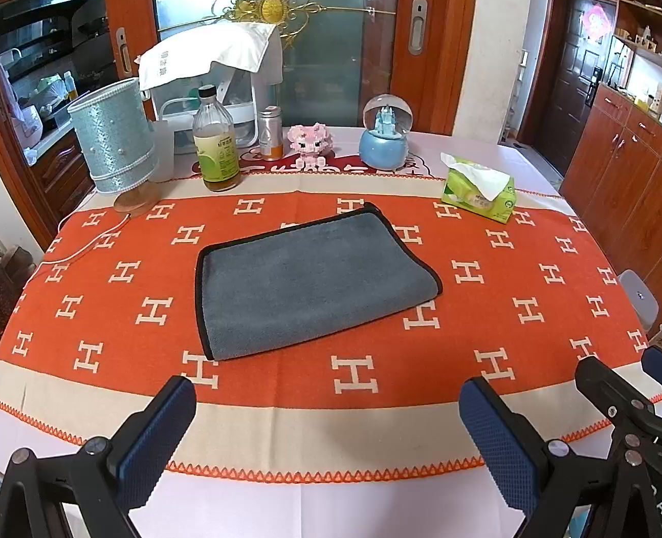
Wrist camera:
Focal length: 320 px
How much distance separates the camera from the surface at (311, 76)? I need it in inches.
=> 28.7in
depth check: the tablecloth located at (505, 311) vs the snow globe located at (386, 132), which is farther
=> the snow globe
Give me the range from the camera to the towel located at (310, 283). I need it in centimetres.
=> 39.4cm
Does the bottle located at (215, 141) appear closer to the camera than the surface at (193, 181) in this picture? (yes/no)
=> yes
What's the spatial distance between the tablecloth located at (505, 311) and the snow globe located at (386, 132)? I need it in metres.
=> 0.401m
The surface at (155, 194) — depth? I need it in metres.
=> 0.533m
